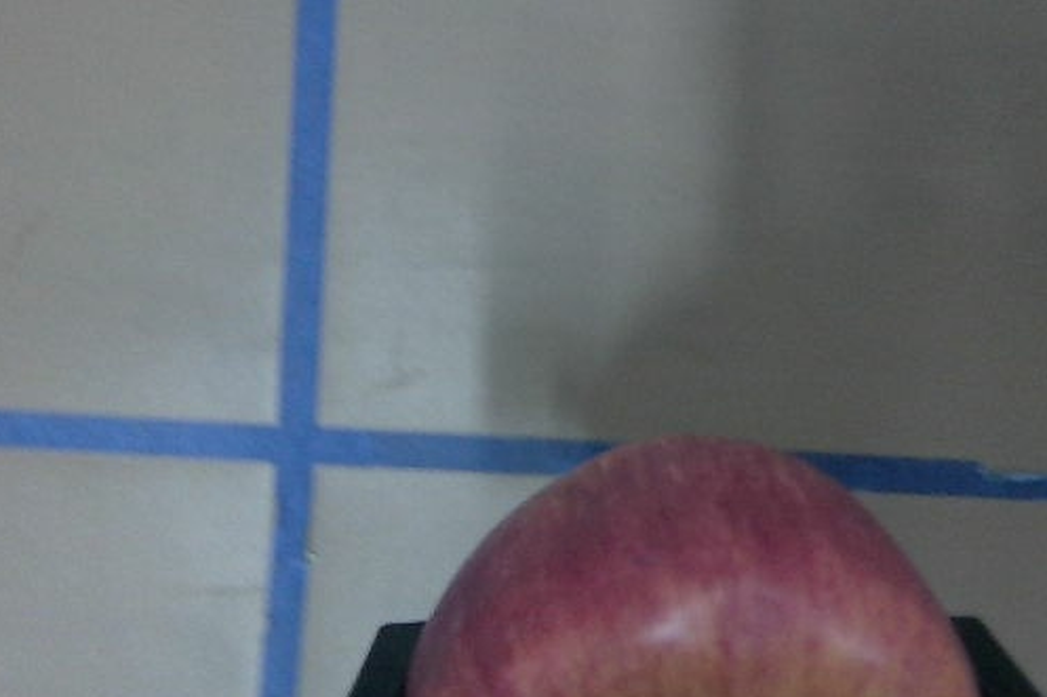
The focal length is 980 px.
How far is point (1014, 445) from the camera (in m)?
0.255
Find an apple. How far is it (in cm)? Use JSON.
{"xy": [689, 626], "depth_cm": 13.7}
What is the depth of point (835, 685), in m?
0.135
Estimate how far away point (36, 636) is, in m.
0.253
